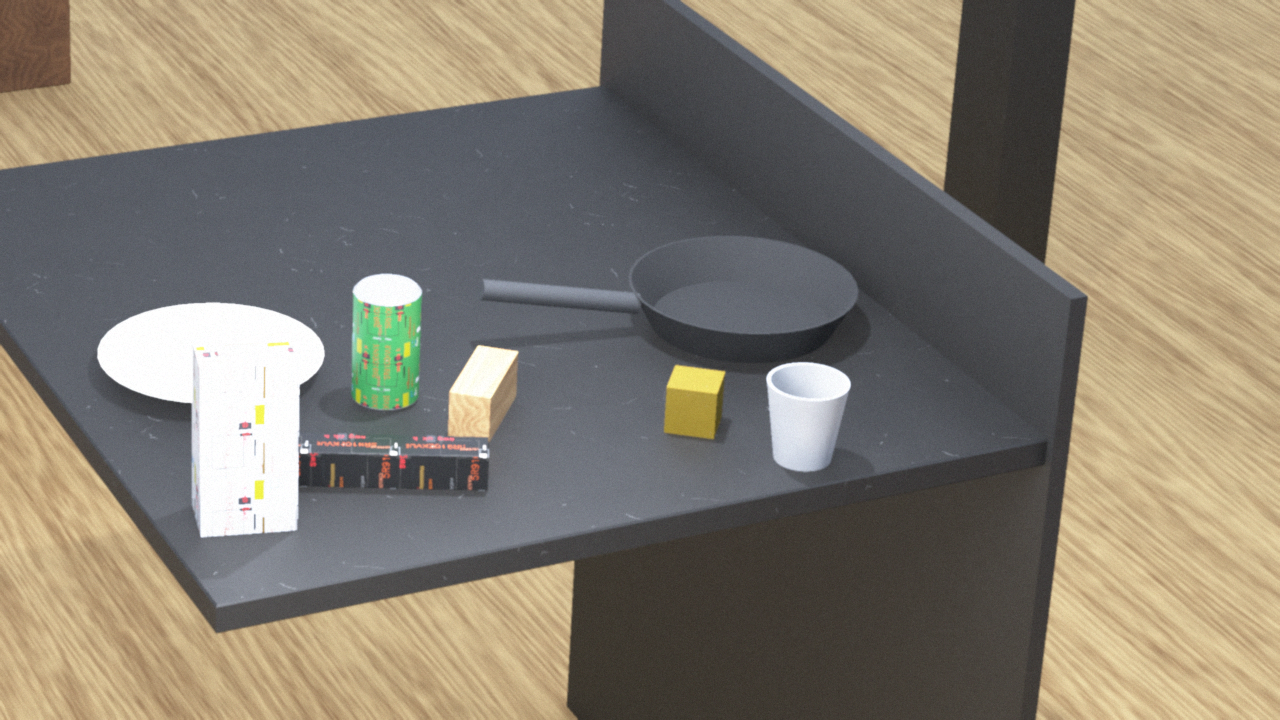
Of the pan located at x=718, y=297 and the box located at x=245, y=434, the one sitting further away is the pan.
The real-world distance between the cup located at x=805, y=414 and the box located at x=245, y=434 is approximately 0.54m.
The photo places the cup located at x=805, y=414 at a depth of 3.32m.
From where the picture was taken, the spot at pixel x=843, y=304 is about 3.64m away.
